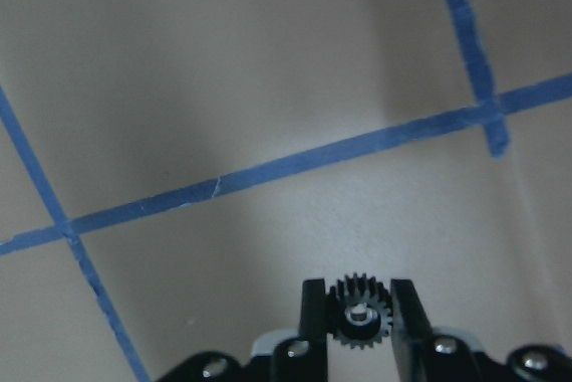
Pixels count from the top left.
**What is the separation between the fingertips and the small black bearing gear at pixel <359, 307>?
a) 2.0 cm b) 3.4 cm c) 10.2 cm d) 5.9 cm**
a

